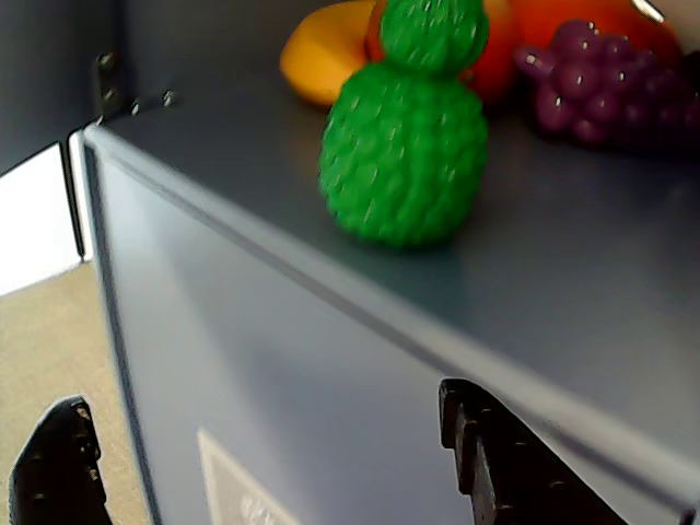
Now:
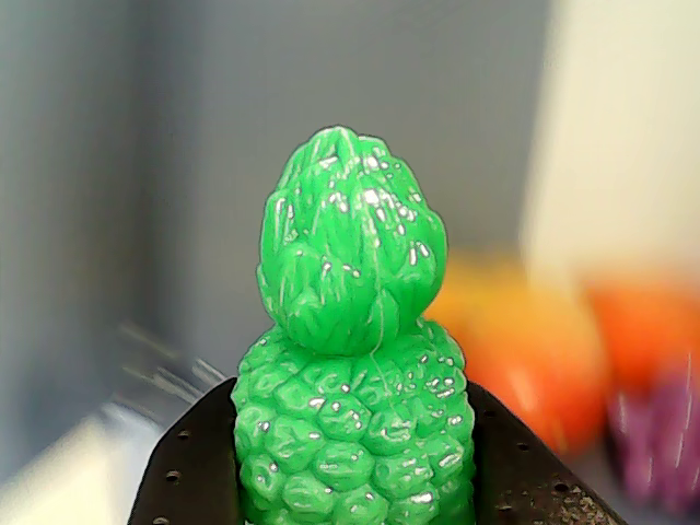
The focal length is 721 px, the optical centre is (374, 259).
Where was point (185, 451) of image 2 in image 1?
on the gripper
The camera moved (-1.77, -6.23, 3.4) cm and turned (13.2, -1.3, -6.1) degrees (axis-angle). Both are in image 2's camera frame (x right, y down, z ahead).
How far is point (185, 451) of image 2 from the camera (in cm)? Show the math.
Same point in image 1: it moves with the camera, so can't triangulate
Depth ~ 11.0 cm
